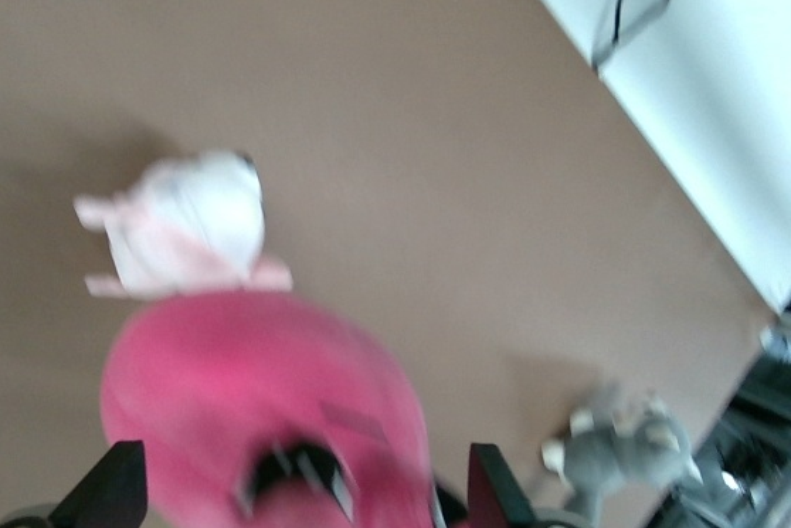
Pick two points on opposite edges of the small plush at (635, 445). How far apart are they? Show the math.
Real size: about 19.9 cm
Endpoints: (562, 479), (681, 425)
Size in pixels = sqrt((681 - 562)^2 + (479 - 425)^2) = 131 px
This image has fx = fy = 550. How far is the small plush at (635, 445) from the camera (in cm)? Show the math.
Distance from the camera = focal length * real size / size in pixels = 550 * 19.9 / 131 = 83.5 cm
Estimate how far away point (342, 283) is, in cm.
64.2
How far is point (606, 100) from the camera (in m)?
0.735
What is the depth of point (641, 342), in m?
0.933
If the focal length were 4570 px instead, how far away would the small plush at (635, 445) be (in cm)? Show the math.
Distance from the camera = focal length * real size / size in pixels = 4570 * 19.9 / 131 = 694.2 cm
